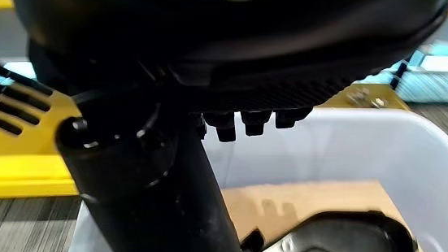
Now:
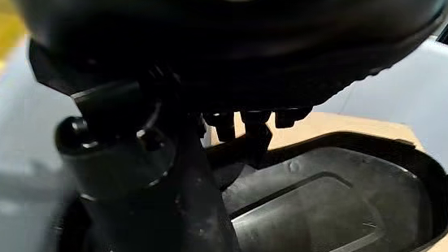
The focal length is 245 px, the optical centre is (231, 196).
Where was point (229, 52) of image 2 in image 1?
on the gripper
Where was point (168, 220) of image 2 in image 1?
on the gripper
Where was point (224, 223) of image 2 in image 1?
on the gripper
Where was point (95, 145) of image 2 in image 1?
on the gripper
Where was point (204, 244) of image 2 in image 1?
on the gripper
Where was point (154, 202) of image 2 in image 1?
on the gripper
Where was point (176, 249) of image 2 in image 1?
on the gripper
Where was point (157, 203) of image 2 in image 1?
on the gripper
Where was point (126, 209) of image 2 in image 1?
on the gripper
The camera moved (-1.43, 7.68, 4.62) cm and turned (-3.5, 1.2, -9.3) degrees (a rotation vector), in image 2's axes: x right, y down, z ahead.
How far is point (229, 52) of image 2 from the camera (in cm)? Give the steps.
Same point in image 1: it moves with the camera, so can't triangulate
Depth ≈ 5.0 cm
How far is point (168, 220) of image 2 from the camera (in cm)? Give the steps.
Same point in image 1: it moves with the camera, so can't triangulate
Depth ≈ 6.1 cm
